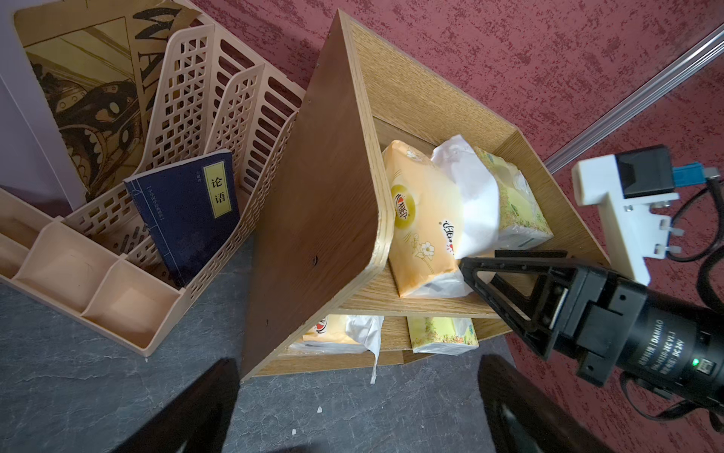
the dark blue book at pixel column 184, row 195 left-right offset: Left: 24.7 centimeters
the yellow label at pixel column 215, row 173 camera range: 38.2 centimeters
the yellow label at pixel column 215, row 173 side-to-side offset: Left: 21.7 centimeters
gripper-closest of the pale yellow-green tissue box at pixel column 438, row 335 and the lattice file holder at pixel column 84, row 261: The pale yellow-green tissue box
distance from camera to the dark blue book at pixel column 184, row 195: 35.9 centimeters
